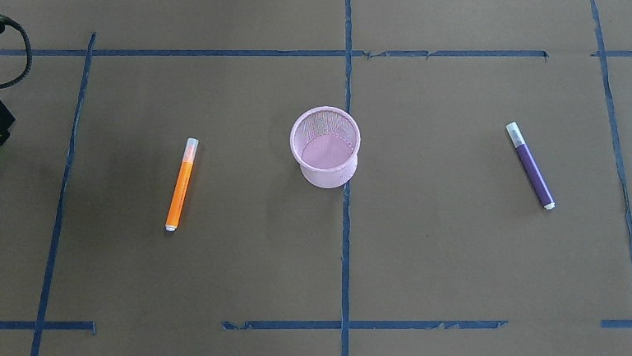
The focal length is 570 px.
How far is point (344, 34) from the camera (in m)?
0.910
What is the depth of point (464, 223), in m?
0.804
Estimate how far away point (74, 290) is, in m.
0.767
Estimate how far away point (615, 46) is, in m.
0.903
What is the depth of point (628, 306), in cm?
76.6
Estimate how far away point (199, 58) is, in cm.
89.3
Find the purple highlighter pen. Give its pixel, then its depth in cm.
(529, 165), 82.6 cm
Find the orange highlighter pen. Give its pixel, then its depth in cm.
(177, 200), 80.3 cm
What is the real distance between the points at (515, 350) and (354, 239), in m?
0.254
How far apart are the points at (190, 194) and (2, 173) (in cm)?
27.4
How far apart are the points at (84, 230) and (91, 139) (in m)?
0.134
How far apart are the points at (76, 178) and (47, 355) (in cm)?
23.4
